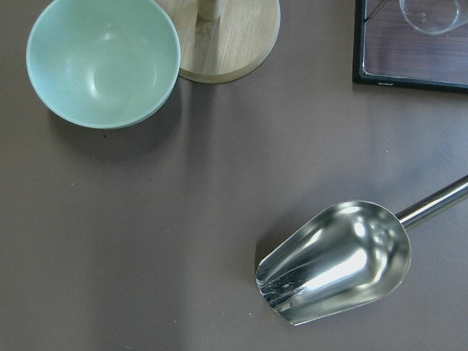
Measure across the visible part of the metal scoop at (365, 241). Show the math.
Physical size: about 10.2 cm
Endpoints: (352, 201), (384, 295)
Apparent size = sqrt((384 - 352)^2 + (295 - 201)^2) = 99 px
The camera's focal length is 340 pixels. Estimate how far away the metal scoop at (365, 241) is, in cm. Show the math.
Depth = focal length * physical size / apparent size = 340 * 10.2 / 99 = 35.0 cm
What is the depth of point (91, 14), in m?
0.38
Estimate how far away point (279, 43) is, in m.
0.41
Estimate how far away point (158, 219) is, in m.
0.38
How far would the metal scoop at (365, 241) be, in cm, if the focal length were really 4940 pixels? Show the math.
Depth = focal length * physical size / apparent size = 4940 * 10.2 / 99 = 509.0 cm
